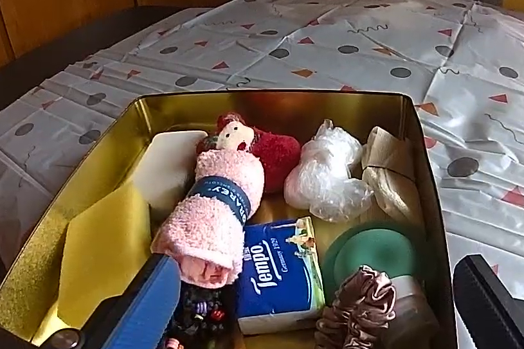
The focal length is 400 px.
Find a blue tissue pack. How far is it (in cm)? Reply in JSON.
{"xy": [280, 295], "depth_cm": 22.2}
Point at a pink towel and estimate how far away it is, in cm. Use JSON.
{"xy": [202, 234], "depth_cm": 21.1}
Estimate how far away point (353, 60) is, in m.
0.54
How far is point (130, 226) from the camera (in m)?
0.24
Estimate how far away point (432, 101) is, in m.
0.45
